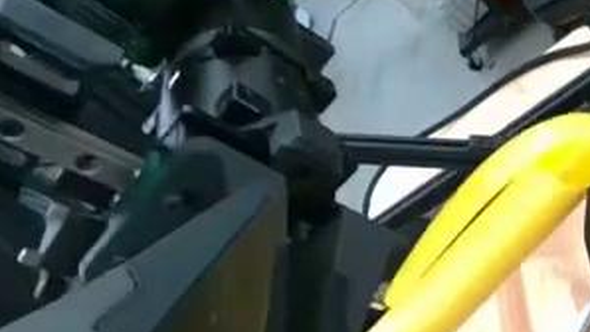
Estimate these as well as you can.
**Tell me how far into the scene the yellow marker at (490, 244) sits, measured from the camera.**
About 10.5 cm

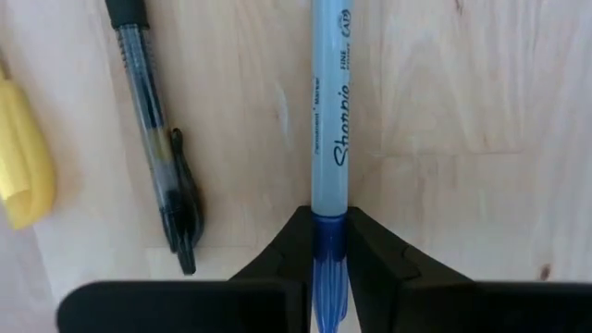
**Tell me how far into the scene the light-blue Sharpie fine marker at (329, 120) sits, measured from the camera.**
About 9.4 cm

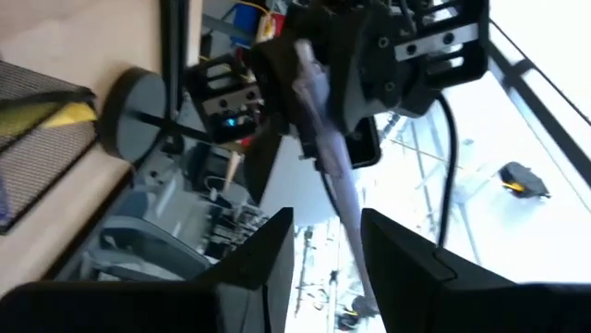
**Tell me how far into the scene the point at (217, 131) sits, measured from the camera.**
About 21.3 cm

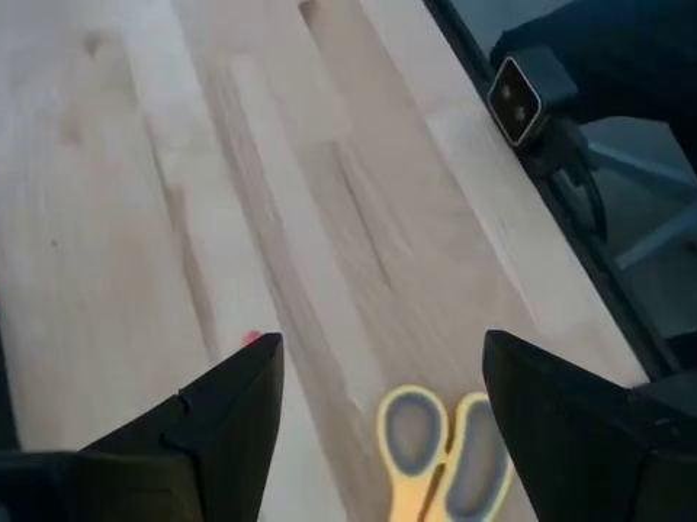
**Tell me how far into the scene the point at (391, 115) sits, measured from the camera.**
About 33.5 cm

